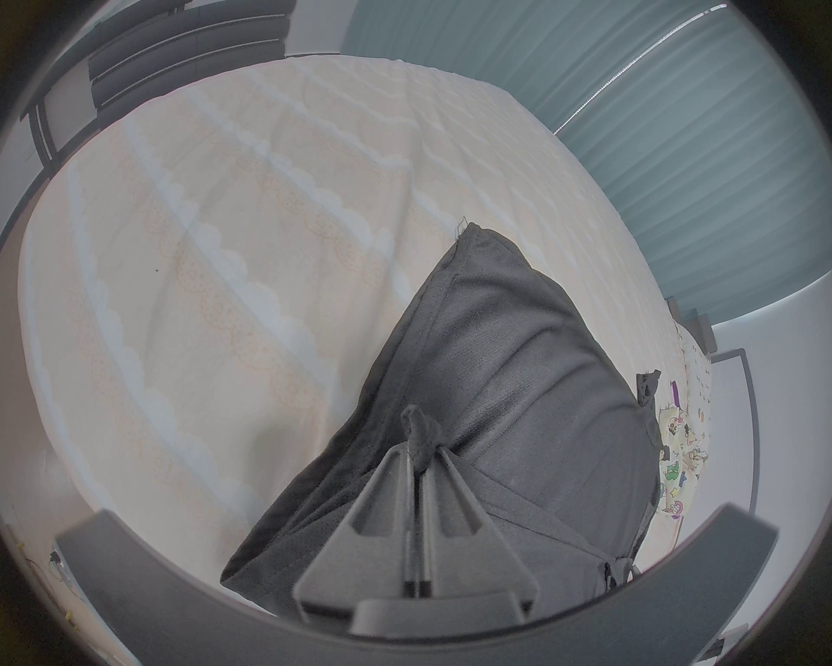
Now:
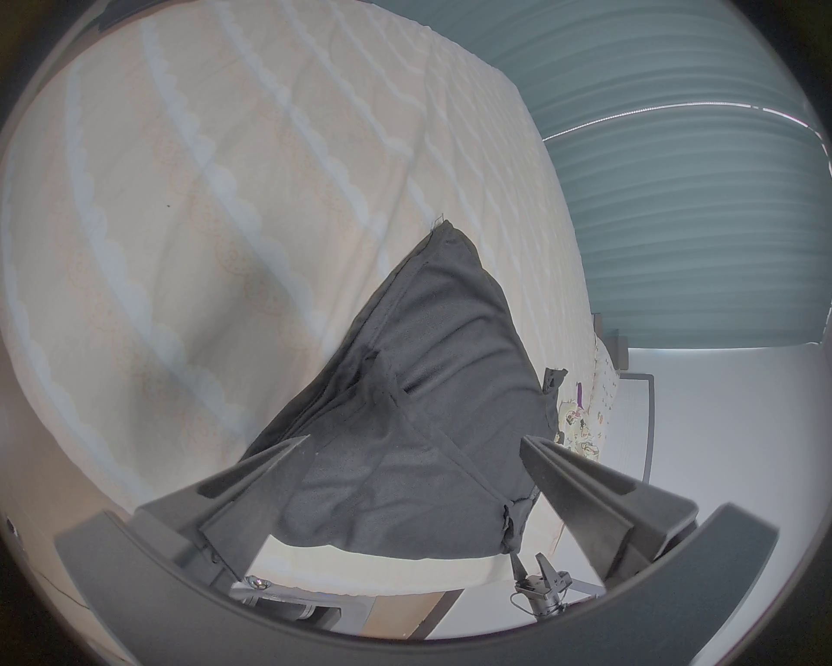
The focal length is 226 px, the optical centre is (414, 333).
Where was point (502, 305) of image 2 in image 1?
[568, 308]
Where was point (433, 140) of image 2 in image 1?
[434, 150]
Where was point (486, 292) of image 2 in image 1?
[544, 296]
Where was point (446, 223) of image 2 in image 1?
[472, 225]
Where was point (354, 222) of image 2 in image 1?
[355, 247]
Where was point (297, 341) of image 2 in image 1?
[299, 398]
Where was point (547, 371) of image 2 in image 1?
[639, 377]
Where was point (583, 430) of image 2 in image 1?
[689, 436]
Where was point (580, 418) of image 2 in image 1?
[683, 423]
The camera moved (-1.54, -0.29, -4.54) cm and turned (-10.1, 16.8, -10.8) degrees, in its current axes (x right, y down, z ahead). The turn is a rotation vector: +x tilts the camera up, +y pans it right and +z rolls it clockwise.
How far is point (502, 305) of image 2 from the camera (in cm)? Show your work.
In image 1: (568, 308)
Lens distortion: too large to triangulate
Estimated depth ≈ 26.3 cm
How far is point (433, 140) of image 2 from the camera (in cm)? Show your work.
In image 1: (434, 150)
Lens distortion: too large to triangulate
Estimated depth ≈ 21.6 cm
